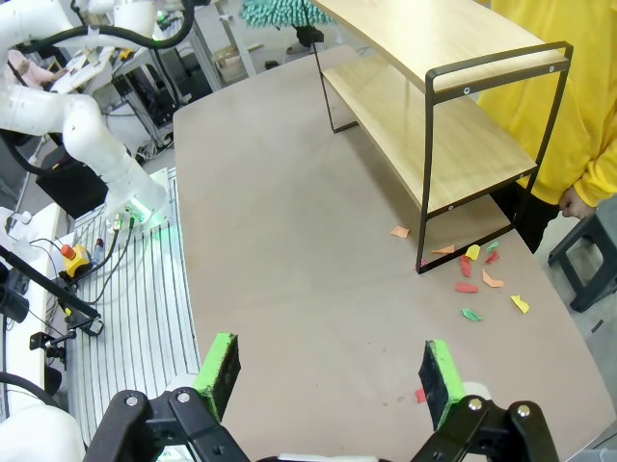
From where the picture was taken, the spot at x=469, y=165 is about 16.0 in away.
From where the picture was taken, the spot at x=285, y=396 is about 20.1 in away.
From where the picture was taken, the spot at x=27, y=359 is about 31.4 in away.
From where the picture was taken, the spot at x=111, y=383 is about 30.6 in away.
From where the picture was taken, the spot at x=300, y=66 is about 39.2 in away.
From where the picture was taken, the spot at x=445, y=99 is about 10.1 in away.
